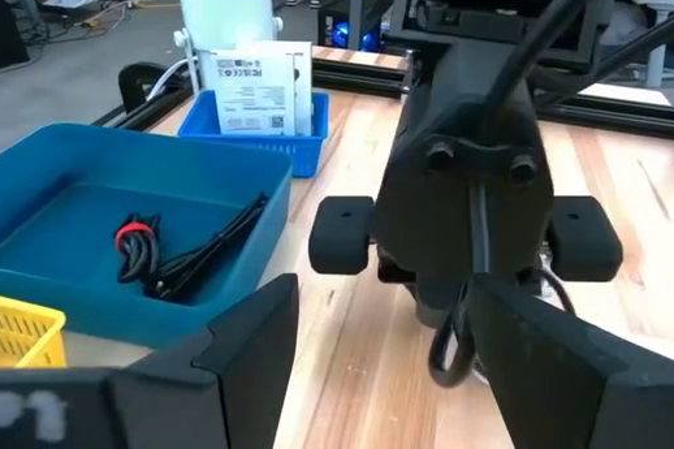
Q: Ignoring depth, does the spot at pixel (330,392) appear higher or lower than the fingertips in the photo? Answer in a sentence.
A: In the photo, the spot at pixel (330,392) appears lower than the fingertips.
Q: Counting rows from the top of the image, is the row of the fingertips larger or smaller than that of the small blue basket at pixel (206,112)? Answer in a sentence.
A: The row number is larger for the fingertips.
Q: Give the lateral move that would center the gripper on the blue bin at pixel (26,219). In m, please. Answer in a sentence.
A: The lateral offset of the blue bin at pixel (26,219) from the gripper fingertips is 0.314 metres left.
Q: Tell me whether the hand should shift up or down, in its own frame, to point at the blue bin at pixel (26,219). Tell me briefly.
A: The gripper should go down.
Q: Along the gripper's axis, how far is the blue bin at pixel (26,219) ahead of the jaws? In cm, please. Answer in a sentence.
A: The axial distance from the jaws to the blue bin at pixel (26,219) is 27.0 centimetres.
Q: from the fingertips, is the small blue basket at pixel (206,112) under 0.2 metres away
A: No
